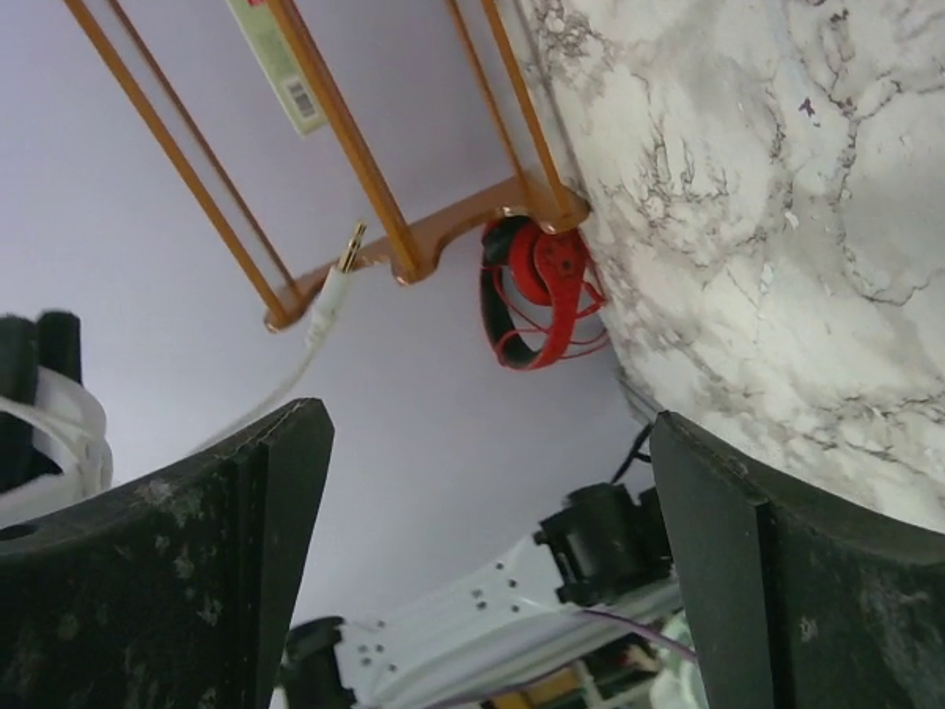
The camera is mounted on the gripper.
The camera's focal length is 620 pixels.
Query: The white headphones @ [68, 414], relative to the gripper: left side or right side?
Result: left
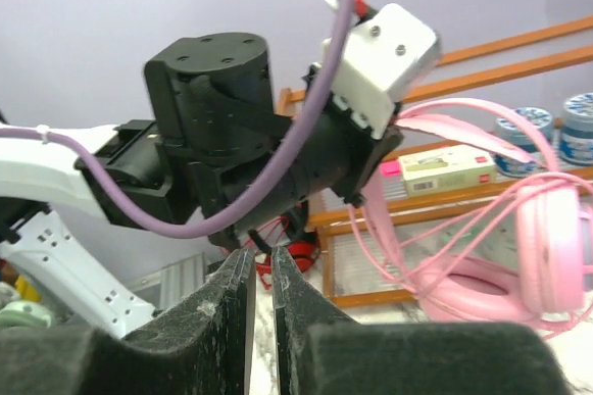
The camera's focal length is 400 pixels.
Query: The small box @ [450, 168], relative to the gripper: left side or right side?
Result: right
